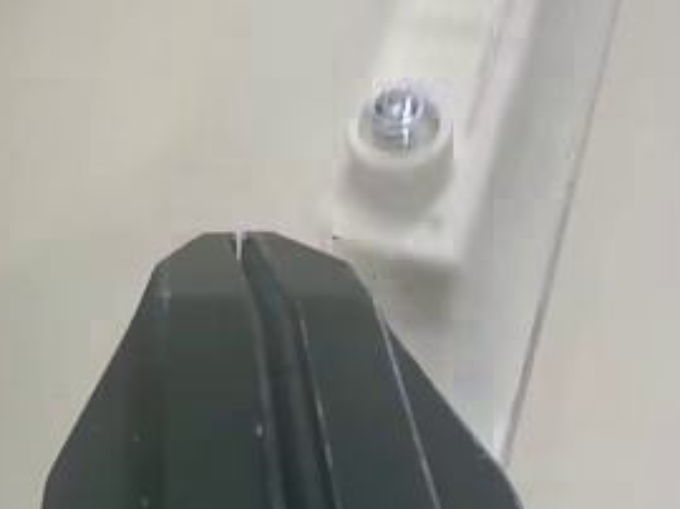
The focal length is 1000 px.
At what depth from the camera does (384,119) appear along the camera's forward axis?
0.417 feet

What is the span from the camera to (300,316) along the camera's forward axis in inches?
2.91

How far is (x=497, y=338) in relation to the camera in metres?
0.136

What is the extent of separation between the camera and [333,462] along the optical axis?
65 millimetres

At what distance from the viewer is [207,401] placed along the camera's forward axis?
66 mm

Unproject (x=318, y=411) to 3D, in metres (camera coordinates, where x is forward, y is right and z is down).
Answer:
(0.067, -0.002, 0.010)

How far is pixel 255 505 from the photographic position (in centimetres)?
6.0

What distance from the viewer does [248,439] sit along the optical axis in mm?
63

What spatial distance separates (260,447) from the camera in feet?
0.208

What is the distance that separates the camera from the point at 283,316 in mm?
74
